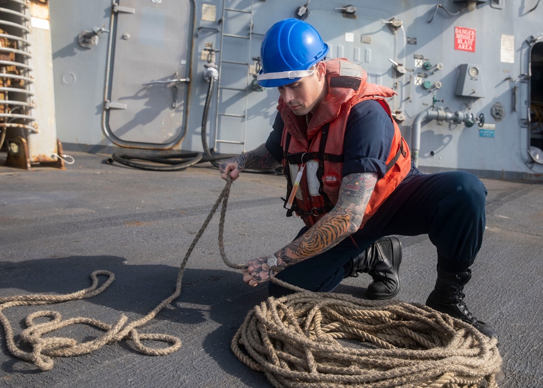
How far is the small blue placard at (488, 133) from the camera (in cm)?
863.3
